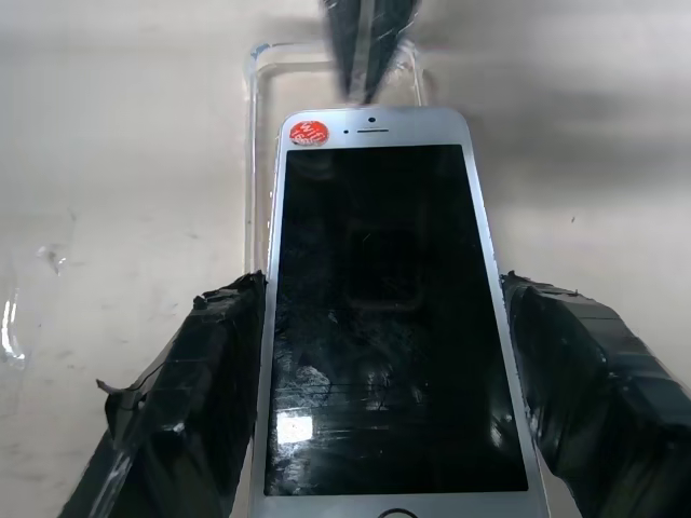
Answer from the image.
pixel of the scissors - Not in the image.
